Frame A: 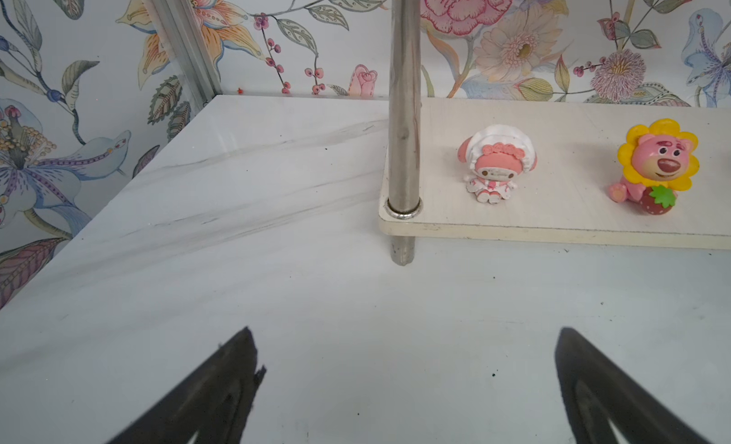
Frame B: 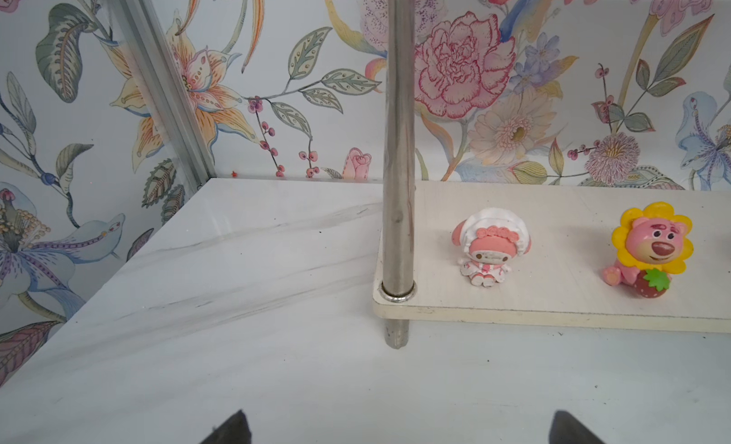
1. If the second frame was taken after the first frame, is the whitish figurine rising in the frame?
no
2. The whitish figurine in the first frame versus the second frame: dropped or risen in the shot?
risen
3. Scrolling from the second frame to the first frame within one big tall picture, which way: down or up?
down
